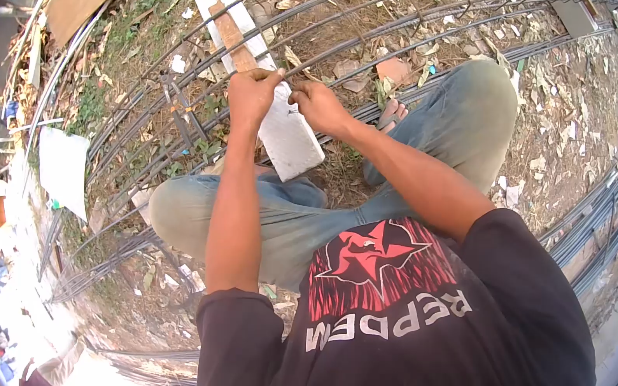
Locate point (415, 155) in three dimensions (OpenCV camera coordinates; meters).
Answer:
(0.148, -0.052, 0.308)

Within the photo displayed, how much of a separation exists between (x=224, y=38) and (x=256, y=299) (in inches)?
19.31

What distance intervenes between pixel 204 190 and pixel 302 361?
29.1 centimetres

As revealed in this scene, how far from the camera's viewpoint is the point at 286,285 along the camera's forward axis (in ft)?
1.440

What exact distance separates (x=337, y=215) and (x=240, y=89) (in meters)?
0.269

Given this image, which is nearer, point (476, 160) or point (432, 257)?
point (432, 257)

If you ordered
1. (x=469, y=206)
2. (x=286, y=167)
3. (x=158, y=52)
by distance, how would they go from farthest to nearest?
(x=158, y=52) > (x=286, y=167) > (x=469, y=206)

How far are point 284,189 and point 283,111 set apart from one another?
7.15 inches

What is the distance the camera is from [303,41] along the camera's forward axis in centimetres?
62.2

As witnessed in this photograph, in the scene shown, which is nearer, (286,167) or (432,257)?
(432,257)

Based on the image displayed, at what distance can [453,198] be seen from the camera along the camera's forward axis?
0.865ft

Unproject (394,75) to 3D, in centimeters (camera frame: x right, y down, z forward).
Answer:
(25.3, -35.3, 62.6)

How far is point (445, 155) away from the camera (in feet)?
1.035

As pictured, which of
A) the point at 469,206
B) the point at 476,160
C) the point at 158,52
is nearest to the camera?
the point at 469,206

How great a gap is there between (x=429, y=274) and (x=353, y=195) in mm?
502

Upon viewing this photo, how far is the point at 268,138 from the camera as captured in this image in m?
0.500

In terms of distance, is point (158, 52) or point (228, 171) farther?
point (158, 52)

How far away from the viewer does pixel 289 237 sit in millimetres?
394

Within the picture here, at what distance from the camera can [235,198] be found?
1.030ft

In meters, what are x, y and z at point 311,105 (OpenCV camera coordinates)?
(0.003, -0.139, 0.361)

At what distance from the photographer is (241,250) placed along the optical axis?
31.3 centimetres

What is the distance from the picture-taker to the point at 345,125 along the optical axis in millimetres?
344

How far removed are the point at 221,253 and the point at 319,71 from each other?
1.898 ft
